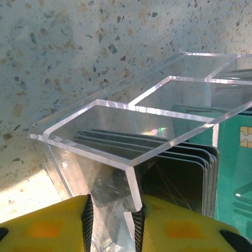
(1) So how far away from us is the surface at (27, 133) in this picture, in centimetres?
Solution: 8.8 cm.
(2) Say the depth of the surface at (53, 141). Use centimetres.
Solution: 8.7 cm.
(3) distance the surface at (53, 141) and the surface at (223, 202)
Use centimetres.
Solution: 9.2 cm.
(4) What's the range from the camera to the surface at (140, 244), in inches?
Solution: 2.9 in.
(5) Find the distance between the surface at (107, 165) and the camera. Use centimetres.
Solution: 6.9 cm.
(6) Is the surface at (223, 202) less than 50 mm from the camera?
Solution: No.
